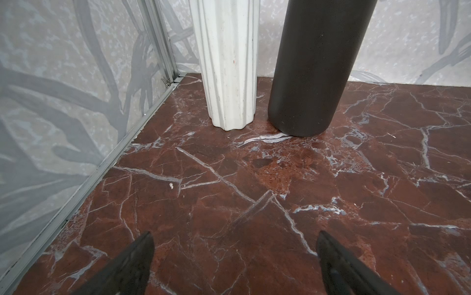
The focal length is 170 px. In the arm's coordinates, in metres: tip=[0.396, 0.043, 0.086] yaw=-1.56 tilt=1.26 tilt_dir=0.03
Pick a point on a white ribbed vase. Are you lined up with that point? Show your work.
White ribbed vase: pixel (224, 20)
Spot straight below the gripper: (237, 273)
Error right in the image: about -0.005 m
Error up in the image: about 0.175 m
Image right, in the arm's axes = (cos(yaw), sin(yaw)) = (cos(-1.56), sin(-1.56)) = (0.011, -1.000)
Image up, in the arm's axes = (-sin(yaw), cos(yaw)) = (1.000, 0.011)
Move = error right * image right + error up * image up = -0.005 * (0.011, -1.000) + 0.175 * (1.000, 0.011) = (0.175, 0.007) m
Goal = tip + move = (0.396, 0.043) + (0.175, 0.007) = (0.571, 0.050) m
Length of the move = sqrt(0.175^2 + 0.007^2) = 0.175 m
Lined up (within 0.02 m)? 0.175 >= 0.02, so no
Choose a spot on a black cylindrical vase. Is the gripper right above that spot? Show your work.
Black cylindrical vase: pixel (324, 29)
Spot straight below the gripper: (237, 273)
Error right in the image: about 0.094 m
Error up in the image: about 0.161 m
Image right, in the arm's axes = (cos(yaw), sin(yaw)) = (cos(-1.56), sin(-1.56)) = (0.011, -1.000)
Image up, in the arm's axes = (-sin(yaw), cos(yaw)) = (1.000, 0.011)
Move = error right * image right + error up * image up = 0.094 * (0.011, -1.000) + 0.161 * (1.000, 0.011) = (0.162, -0.092) m
Goal = tip + move = (0.396, 0.043) + (0.162, -0.092) = (0.558, -0.049) m
Length of the move = sqrt(0.162^2 + (-0.092)^2) = 0.186 m
Lined up (within 0.02 m)? 0.186 >= 0.02, so no
